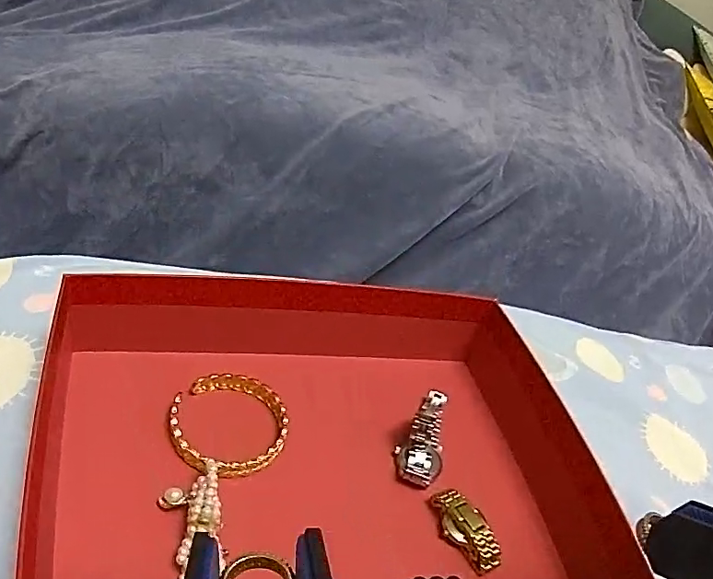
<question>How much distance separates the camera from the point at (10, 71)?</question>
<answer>Depth: 66.6 centimeters.</answer>
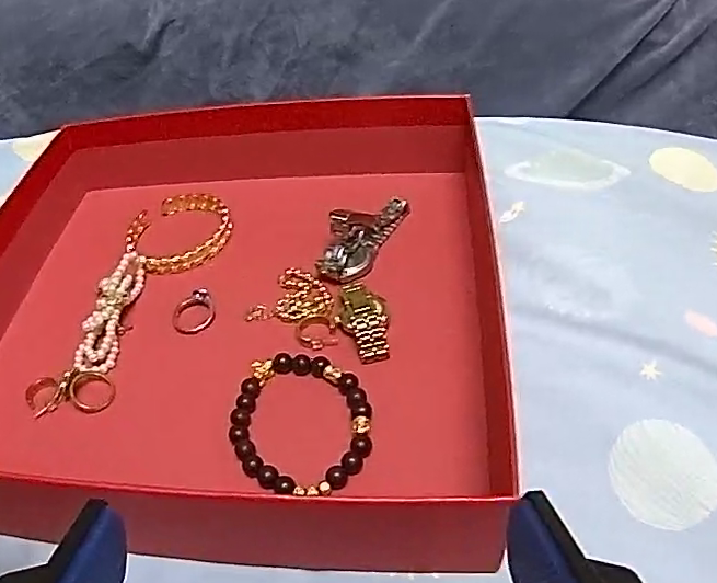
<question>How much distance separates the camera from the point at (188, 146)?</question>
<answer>Depth: 37.7 centimeters.</answer>
